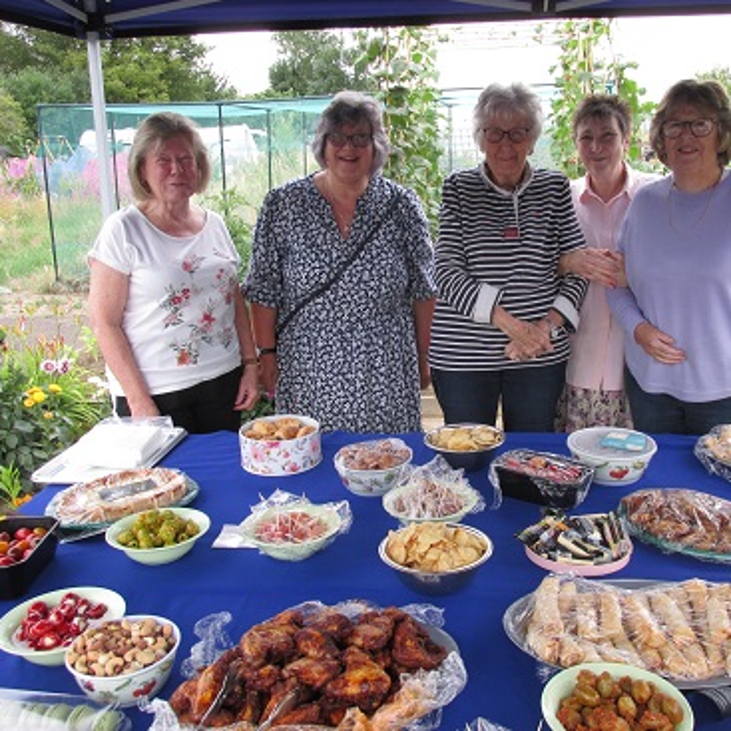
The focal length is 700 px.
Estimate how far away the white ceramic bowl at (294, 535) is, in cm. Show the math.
Edges: (247, 539), (345, 522)
Physical size ≈ 21.6 cm
Size in pixels = √((345 - 247)² + (539 - 522)²) = 99 px
Distance from the camera = focal length · physical size / size in pixels = 700 · 21.6 / 99 = 152.7 cm
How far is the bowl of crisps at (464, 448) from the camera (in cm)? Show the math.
Edges: (424, 440), (504, 440)
Physical size ≈ 21.3 cm
Size in pixels = 504 - 424 = 80 px
Distance from the camera = focal length · physical size / size in pixels = 700 · 21.3 / 80 = 186.4 cm
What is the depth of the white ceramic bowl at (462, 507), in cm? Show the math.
Edges: (382, 504), (480, 499)
Physical size ≈ 22.4 cm
Size in pixels = √((480 - 382)² + (504 - 499)²) = 98 px
Distance from the camera = focal length · physical size / size in pixels = 700 · 22.4 / 98 = 160.0 cm
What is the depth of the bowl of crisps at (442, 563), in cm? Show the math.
Edges: (377, 551), (493, 550)
Physical size ≈ 22.2 cm
Size in pixels = √((493 - 377)² + (551 - 550)²) = 116 px
Distance from the camera = focal length · physical size / size in pixels = 700 · 22.2 / 116 = 134.0 cm
